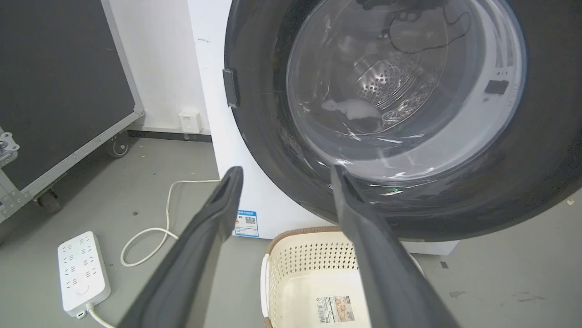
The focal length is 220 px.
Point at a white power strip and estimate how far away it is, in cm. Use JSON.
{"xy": [85, 288], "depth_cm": 52.2}
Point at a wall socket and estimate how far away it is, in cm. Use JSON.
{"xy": [191, 120], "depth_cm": 106.0}
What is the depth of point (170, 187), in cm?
86.7
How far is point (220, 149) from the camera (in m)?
0.473
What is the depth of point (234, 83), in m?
0.356
